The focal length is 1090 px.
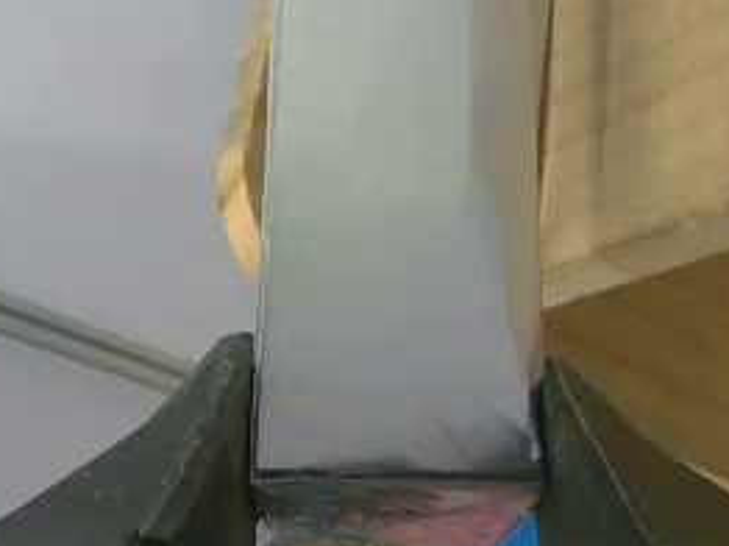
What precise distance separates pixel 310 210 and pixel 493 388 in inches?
1.27

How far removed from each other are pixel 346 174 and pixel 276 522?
0.149ft

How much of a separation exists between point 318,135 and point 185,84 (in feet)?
1.668

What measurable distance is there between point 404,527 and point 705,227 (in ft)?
0.334

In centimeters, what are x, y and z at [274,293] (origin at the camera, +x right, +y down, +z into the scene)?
(-1.1, 0.2, 13.4)

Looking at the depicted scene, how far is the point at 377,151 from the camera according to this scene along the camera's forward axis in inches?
5.60

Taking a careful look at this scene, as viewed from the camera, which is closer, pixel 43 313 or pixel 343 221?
pixel 343 221

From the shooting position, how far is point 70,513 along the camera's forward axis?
9.0 centimetres

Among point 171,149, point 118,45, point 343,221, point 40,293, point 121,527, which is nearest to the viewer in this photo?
point 121,527

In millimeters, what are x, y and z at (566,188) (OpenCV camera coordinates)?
(47, -20, 250)

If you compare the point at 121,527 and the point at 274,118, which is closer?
the point at 121,527

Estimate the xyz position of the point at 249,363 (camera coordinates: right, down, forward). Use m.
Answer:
(-0.014, 0.011, 0.135)

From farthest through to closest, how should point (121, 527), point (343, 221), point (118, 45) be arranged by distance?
1. point (118, 45)
2. point (343, 221)
3. point (121, 527)

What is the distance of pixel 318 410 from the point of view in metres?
0.129

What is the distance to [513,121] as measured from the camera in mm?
145

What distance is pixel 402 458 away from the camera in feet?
0.416

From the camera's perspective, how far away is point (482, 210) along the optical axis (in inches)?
5.47

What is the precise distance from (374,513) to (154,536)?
0.060 m

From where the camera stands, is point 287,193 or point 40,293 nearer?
point 287,193

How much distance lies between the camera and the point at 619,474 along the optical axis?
0.314ft

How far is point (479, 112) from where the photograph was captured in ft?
0.475

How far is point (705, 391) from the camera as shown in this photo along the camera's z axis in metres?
0.371
